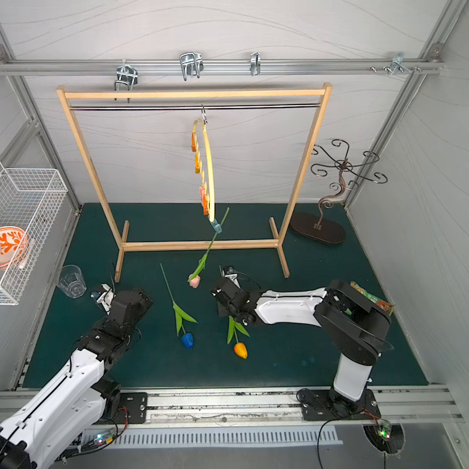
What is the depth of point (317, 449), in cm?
68.7
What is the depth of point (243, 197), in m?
1.26
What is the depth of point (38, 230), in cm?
69.0
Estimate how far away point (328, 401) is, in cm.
74.9
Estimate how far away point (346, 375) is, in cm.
59.5
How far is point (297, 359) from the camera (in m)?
0.83
